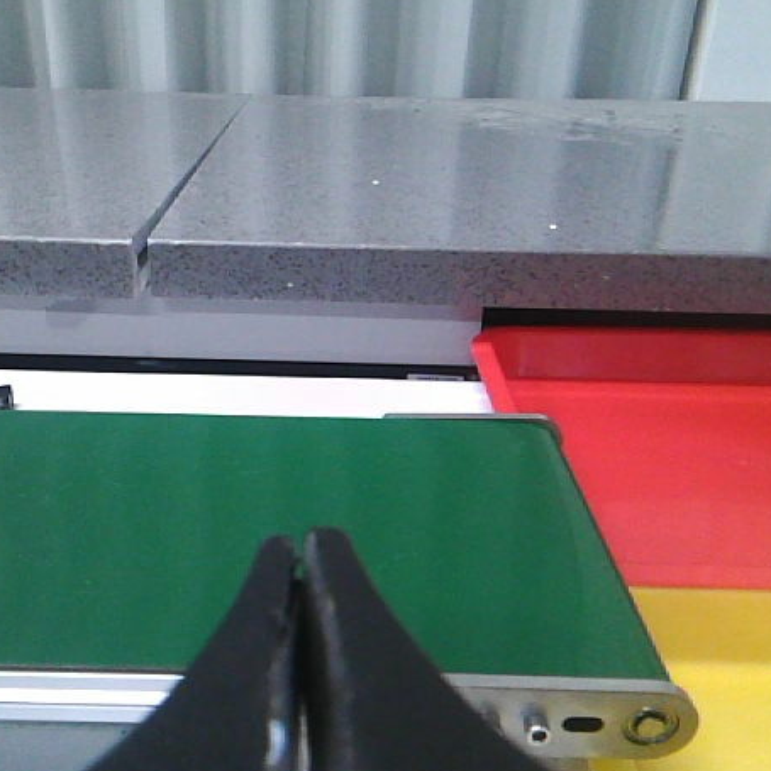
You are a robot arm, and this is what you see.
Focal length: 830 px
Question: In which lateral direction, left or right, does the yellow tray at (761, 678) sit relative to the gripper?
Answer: right

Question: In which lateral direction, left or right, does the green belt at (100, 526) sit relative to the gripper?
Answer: left

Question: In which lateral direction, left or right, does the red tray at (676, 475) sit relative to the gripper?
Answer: right

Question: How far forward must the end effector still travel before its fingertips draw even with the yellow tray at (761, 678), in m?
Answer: 0.169 m

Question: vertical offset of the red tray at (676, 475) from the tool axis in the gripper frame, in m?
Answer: down by 0.144 m

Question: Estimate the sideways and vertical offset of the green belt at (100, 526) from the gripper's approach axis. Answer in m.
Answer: left by 0.077 m, down by 0.091 m

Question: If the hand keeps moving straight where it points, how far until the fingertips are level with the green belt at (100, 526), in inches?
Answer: 6.6 in

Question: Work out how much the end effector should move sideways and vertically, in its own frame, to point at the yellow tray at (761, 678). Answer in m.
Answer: right by 0.176 m, down by 0.157 m

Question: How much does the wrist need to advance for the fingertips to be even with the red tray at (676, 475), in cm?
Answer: 31.3 cm

